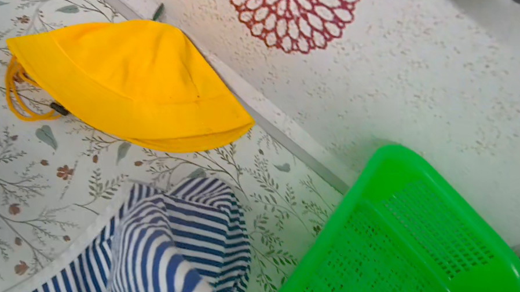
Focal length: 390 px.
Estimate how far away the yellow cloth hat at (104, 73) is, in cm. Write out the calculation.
True size ≈ 30.1 cm
Opposite edges: (12, 52), (241, 105)
Apparent size = sqrt((241 - 12)^2 + (105 - 52)^2) = 235 px
Depth = focal length * true size / apparent size = 390 * 30.1 / 235 = 50.0 cm
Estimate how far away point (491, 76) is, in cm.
42.4
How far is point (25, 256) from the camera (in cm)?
37.8
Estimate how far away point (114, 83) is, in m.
0.495
